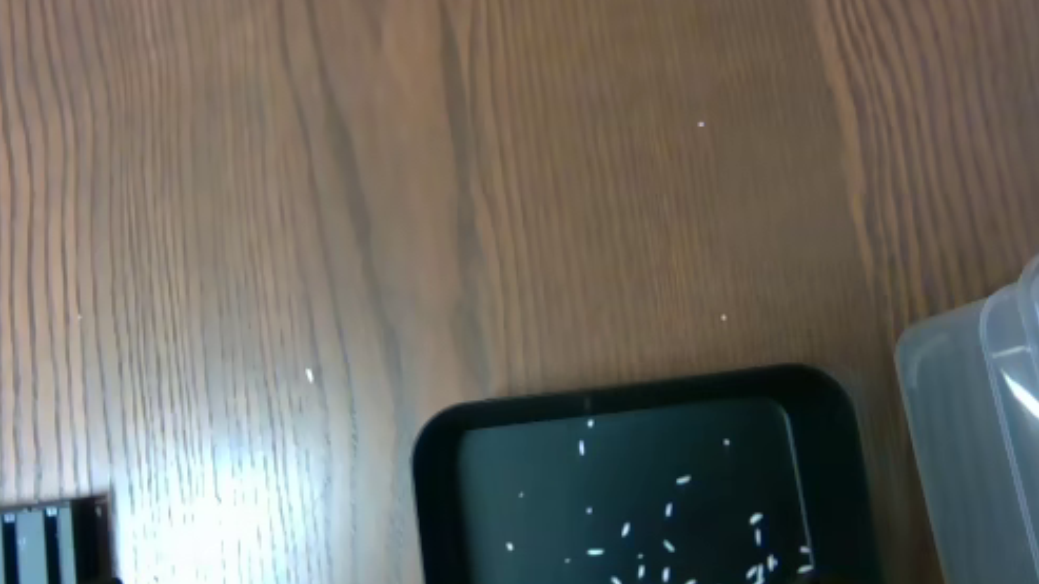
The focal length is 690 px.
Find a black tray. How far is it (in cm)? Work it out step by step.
Pixel: (747, 431)
Opposite edges: (426, 581), (872, 529)
Span in pixels = √((872 − 426)² + (581 − 529)²) = 449 px
Physical span ≈ 19.0 cm
Distance = focal length × physical span ÷ span in pixels = 690 × 19.0 ÷ 449 = 29.2 cm
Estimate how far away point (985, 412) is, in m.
0.264
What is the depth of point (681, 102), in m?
0.343
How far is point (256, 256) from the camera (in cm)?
34.2
